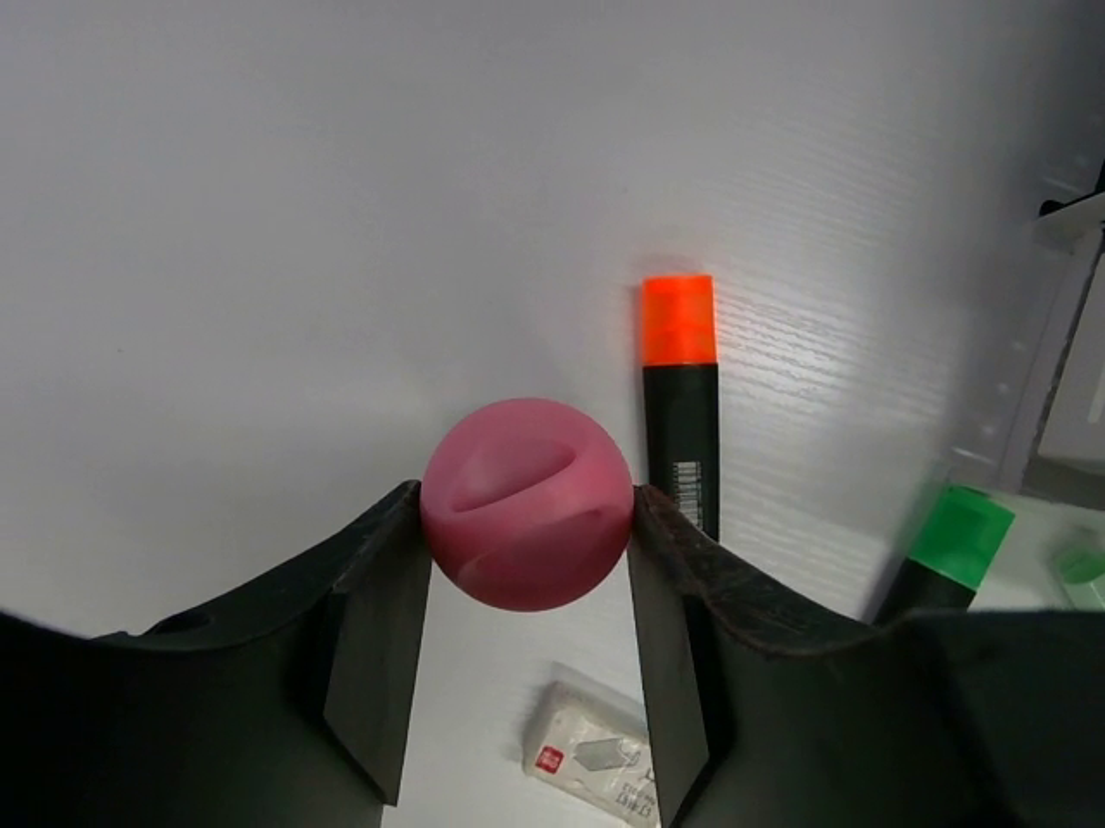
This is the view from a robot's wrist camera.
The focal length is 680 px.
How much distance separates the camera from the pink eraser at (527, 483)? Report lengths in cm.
approx. 13.1 centimetres
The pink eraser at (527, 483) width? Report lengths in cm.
approx. 4.1 centimetres
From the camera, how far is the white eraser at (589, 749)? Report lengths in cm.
approx. 24.2 centimetres
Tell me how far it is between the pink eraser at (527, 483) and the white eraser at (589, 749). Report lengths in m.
approx. 0.154 metres
